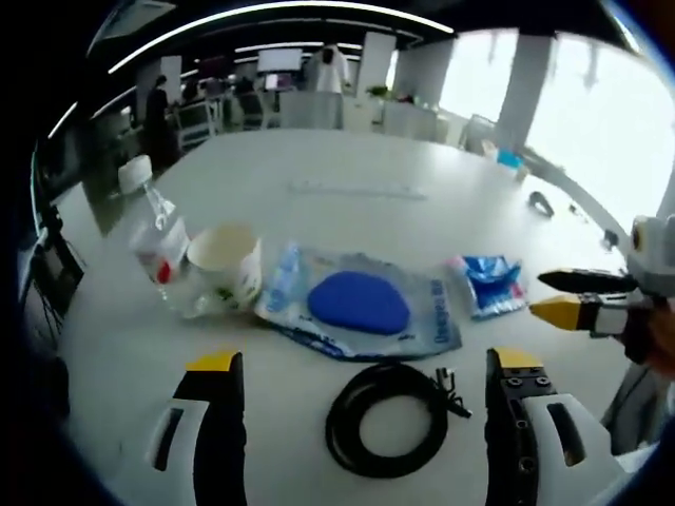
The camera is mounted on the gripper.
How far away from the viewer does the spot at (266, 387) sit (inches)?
~6.6 in
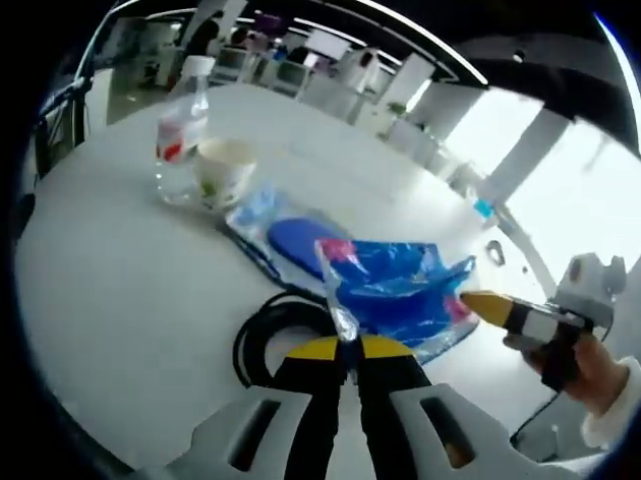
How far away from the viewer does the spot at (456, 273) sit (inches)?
~6.2 in
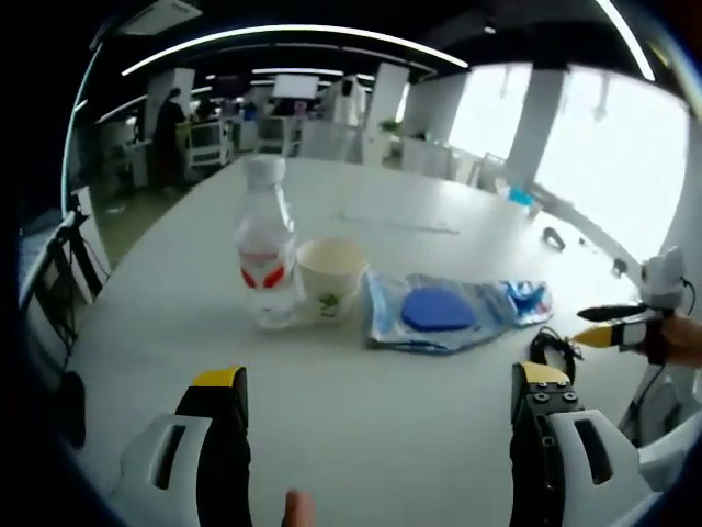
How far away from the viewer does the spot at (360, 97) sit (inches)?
~84.0 in
